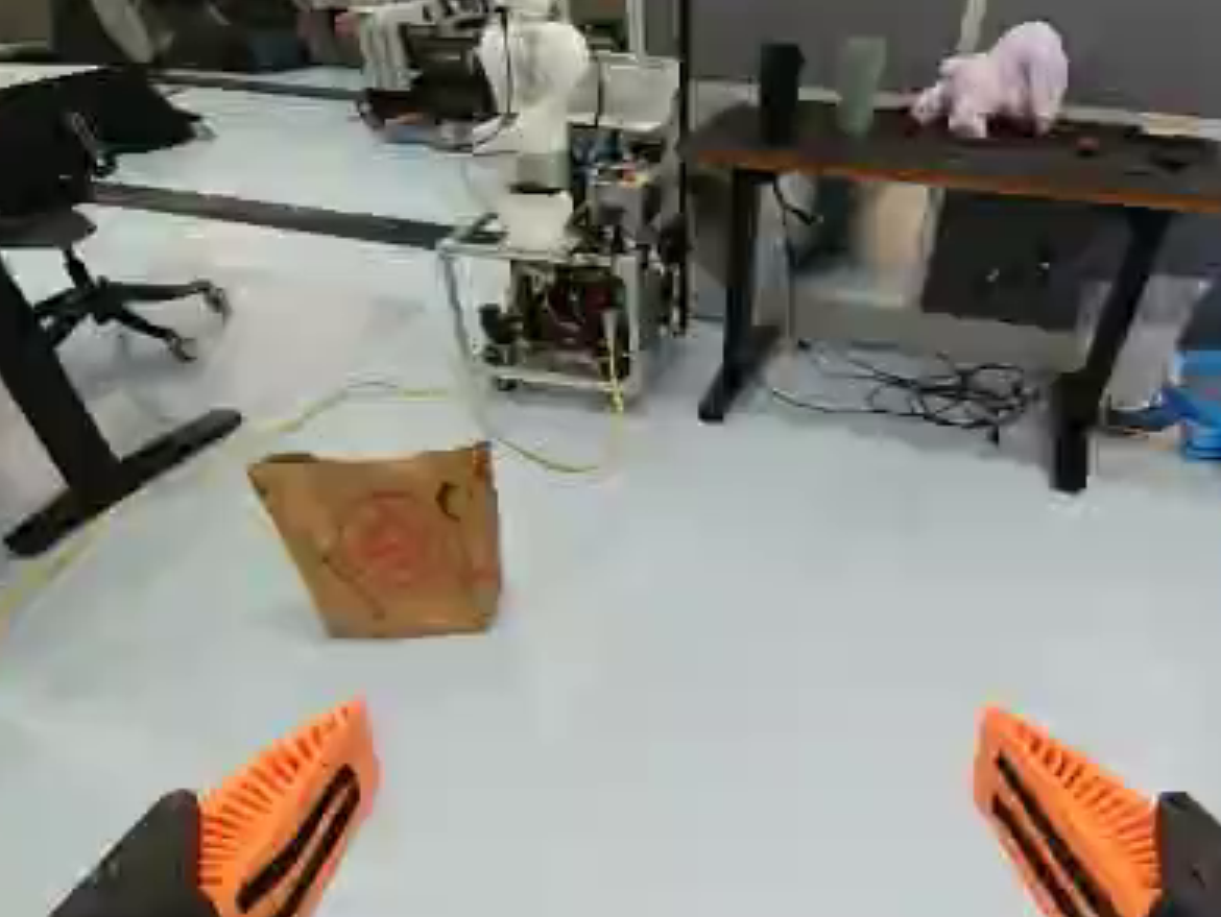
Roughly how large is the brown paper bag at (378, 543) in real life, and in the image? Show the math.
Actual size ≈ 34.6 cm
Opposite edges: (289, 548), (499, 538)
Size in pixels = √((499 - 289)² + (548 - 538)²) = 210 px
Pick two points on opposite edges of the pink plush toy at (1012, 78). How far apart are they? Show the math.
Actual size ≈ 25.3 cm
Opposite edges: (939, 83), (1067, 76)
Size in pixels = √((1067 - 939)² + (83 - 76)²) = 128 px
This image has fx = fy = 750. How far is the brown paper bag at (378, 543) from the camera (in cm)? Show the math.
Depth = focal length · actual size / size in pixels = 750 · 34.6 / 210 = 123.6 cm
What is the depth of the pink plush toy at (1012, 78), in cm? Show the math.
Depth = focal length · actual size / size in pixels = 750 · 25.3 / 128 = 148.2 cm
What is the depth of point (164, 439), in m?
1.78
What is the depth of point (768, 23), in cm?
187.8
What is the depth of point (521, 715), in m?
1.23
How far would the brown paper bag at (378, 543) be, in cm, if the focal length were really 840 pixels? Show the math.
Depth = focal length · actual size / size in pixels = 840 · 34.6 / 210 = 138.4 cm
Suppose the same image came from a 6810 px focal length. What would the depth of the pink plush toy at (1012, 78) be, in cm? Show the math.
Depth = focal length · actual size / size in pixels = 6810 · 25.3 / 128 = 1346.0 cm
